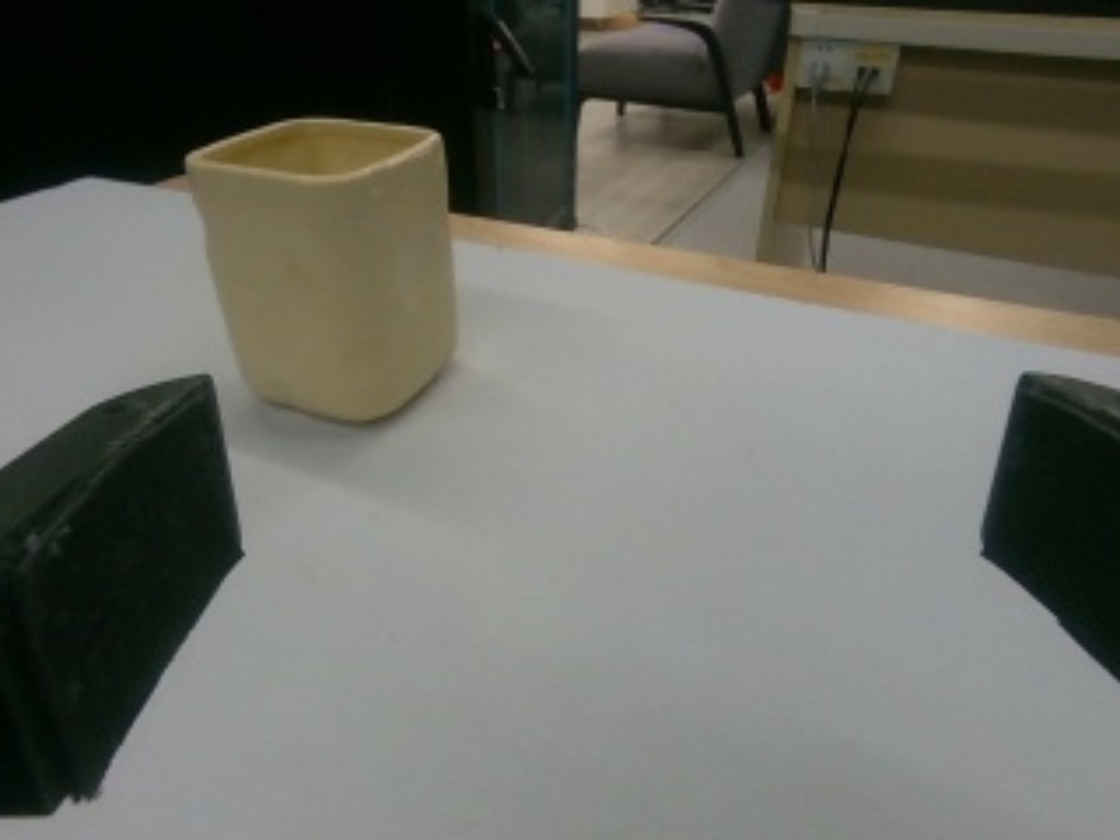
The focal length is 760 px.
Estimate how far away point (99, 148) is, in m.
1.33
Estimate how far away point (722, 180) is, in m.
3.08
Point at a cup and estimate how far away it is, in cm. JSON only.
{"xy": [316, 190], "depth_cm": 27.3}
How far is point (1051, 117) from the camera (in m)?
1.32
